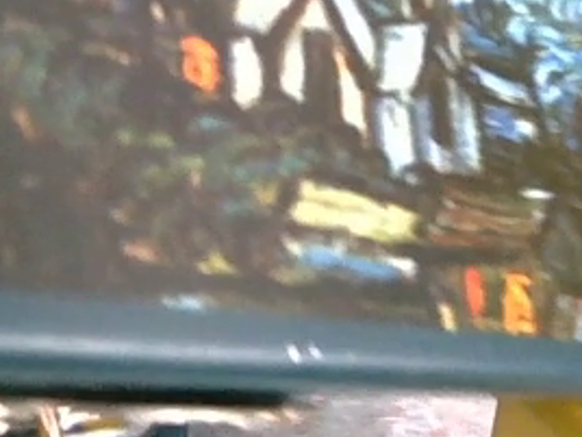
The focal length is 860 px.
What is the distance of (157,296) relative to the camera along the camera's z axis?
0.05 meters

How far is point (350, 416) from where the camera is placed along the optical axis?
136 mm

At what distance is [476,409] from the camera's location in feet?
0.50

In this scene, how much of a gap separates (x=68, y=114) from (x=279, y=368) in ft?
0.06

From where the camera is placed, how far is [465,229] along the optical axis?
5.7 centimetres

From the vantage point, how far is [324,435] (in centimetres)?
13.3

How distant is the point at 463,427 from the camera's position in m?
0.15

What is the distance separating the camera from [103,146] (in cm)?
4.8

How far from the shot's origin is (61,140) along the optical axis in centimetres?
4.7

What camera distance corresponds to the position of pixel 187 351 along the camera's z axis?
0.05m

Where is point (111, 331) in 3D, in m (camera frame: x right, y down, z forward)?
(-0.009, 0.006, 0.045)

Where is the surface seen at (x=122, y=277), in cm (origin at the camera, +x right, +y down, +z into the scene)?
(-0.9, 0.3, 4.6)

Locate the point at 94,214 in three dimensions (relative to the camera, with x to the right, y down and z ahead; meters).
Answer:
(-0.011, 0.000, 0.046)
